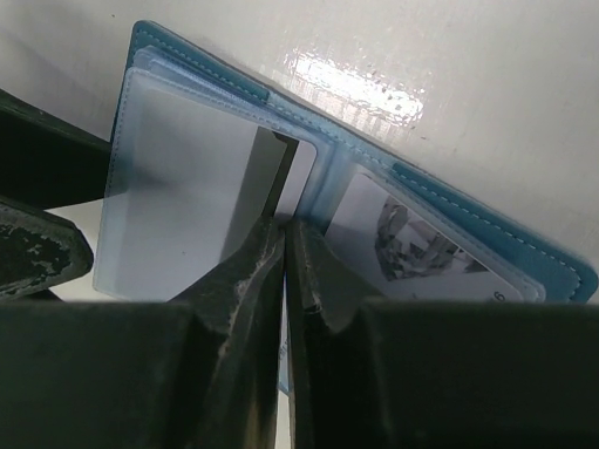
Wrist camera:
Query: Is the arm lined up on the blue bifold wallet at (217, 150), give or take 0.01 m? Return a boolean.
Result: False
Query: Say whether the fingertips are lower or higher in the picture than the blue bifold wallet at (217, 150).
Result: In the picture, the fingertips appear lower than the blue bifold wallet at (217, 150).
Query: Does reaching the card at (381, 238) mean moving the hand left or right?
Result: Going by the photo, right.
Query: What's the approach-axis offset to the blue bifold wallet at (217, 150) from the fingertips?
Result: Close to 0.017 m.
